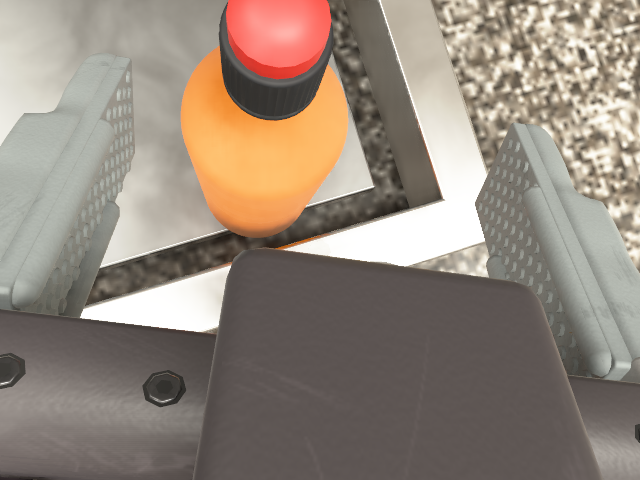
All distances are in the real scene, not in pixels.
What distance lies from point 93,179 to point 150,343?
2.03 inches

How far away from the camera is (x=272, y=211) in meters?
0.238

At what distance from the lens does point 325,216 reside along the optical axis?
1.212 ft

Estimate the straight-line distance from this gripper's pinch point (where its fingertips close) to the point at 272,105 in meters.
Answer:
0.015

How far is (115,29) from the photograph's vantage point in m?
0.348

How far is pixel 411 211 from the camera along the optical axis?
12.38 inches

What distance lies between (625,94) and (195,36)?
28.8 cm

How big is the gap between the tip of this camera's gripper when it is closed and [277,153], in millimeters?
32

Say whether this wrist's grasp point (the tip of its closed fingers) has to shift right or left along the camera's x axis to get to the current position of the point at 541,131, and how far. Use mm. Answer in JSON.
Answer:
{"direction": "right", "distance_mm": 56}

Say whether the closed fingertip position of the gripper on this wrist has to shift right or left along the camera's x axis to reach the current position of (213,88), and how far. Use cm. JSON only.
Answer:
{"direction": "left", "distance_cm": 3.2}

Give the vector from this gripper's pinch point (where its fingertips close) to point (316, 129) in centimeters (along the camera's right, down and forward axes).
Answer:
(-0.1, -0.8, 3.1)

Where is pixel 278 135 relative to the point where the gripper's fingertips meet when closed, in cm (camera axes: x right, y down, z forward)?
(-1.2, -0.4, 2.2)

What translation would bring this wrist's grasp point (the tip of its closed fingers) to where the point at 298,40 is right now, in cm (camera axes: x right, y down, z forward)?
(-0.5, -1.7, -2.4)

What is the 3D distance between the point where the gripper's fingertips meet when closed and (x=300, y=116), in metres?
0.023

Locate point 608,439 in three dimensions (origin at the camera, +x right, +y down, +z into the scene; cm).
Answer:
(3.6, 2.5, 7.4)

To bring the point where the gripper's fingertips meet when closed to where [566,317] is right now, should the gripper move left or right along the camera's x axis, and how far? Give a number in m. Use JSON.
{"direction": "right", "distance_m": 0.047}

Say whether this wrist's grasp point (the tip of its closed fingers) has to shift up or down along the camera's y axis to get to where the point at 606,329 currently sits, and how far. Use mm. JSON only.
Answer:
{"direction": "down", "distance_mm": 43}

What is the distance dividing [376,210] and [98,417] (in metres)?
0.318

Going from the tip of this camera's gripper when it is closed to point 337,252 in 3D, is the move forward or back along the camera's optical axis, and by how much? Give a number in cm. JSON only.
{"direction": "forward", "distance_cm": 15.1}

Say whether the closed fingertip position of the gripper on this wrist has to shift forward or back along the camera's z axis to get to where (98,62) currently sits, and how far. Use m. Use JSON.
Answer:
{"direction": "back", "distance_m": 0.021}
